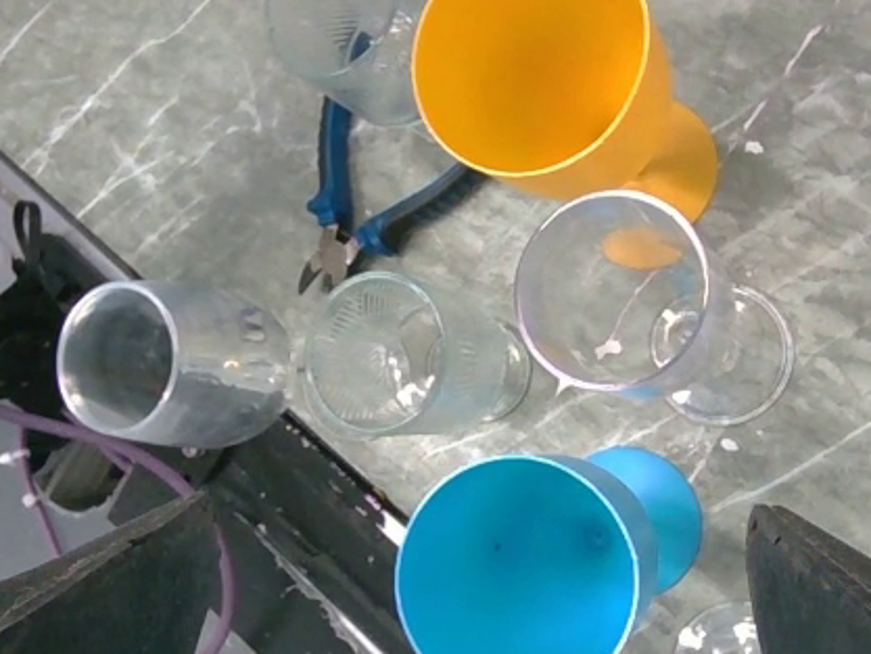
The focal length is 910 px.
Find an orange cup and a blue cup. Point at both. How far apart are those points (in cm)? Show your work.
Orange cup: pixel (552, 111), depth ≈ 37.2 cm
Blue cup: pixel (548, 544), depth ≈ 38.7 cm
Gap across the image ≈ 18.0 cm
Depth gap = 38.7 - 37.2 = 1.5 cm
Straight-line distance = √(gap across the image² + depth gap²) = √(18.0² + 1.5²) = 18.1 cm
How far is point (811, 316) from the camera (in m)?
0.42
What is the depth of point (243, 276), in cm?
53.7
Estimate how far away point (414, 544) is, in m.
0.31
